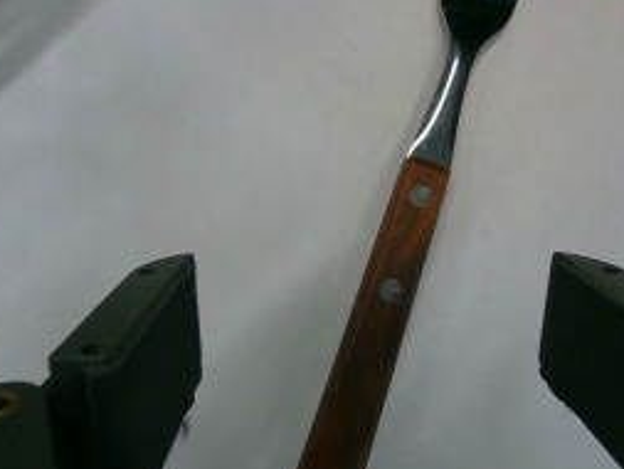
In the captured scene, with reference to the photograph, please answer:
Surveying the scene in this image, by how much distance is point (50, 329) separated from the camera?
0.142m

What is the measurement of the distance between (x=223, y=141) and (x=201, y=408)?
73 millimetres

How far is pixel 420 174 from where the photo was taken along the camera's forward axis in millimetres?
146

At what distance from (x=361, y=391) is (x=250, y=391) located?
0.097 ft

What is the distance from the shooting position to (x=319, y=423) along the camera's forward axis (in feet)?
0.440

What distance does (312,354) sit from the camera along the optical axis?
0.144 meters

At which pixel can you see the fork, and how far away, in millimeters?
[385,324], 138 millimeters

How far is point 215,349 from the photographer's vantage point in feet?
0.469

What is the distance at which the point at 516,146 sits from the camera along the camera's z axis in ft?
0.514

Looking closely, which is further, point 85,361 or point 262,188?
point 262,188

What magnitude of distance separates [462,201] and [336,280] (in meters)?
0.043

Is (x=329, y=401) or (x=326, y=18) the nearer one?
(x=329, y=401)

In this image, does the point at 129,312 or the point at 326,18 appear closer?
the point at 129,312

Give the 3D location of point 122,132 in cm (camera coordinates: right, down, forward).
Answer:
(-5.3, -2.9, 15.3)

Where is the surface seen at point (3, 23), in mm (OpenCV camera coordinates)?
(-88, -60, 157)

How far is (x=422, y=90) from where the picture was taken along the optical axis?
6.26 inches

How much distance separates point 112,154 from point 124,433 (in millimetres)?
102

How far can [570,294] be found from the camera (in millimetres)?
89
